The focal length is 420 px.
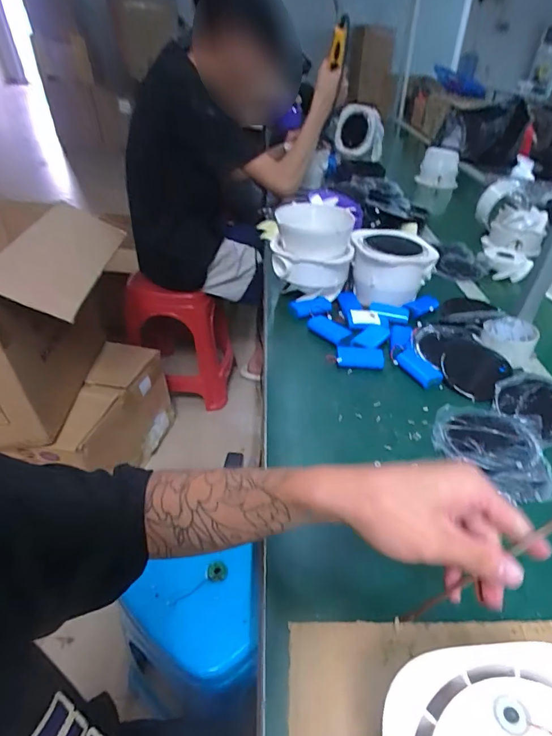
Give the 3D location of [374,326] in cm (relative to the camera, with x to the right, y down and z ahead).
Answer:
(16.8, -6.4, 69.4)

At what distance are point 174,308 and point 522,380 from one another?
1238 mm

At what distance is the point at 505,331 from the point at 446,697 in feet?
1.989

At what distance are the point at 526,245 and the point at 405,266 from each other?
1.929 ft

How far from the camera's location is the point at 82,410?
1302 millimetres

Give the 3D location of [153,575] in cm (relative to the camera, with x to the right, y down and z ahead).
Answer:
(-19.5, 34.1, 67.2)

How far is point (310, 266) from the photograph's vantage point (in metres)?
0.724

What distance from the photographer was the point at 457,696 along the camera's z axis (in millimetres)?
187

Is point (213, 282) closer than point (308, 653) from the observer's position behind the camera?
No

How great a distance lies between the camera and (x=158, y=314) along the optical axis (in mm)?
1606

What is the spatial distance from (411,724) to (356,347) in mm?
501

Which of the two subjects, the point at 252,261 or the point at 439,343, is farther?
the point at 252,261

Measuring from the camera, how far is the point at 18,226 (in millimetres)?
1345

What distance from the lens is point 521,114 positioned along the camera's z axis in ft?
7.643

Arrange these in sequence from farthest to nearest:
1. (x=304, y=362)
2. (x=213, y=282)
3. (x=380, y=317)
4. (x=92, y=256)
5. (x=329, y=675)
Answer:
1. (x=213, y=282)
2. (x=92, y=256)
3. (x=380, y=317)
4. (x=304, y=362)
5. (x=329, y=675)

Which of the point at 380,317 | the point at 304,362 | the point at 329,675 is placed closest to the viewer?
the point at 329,675

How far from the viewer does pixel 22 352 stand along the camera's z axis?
1066 millimetres

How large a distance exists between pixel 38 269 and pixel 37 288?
0.052m

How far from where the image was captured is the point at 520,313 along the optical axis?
66.1cm

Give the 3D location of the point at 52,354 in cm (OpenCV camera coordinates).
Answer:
(-54.8, -1.9, 115.8)

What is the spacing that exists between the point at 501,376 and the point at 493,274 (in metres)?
0.477

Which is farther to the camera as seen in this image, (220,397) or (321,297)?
(220,397)

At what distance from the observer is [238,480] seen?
0.311m
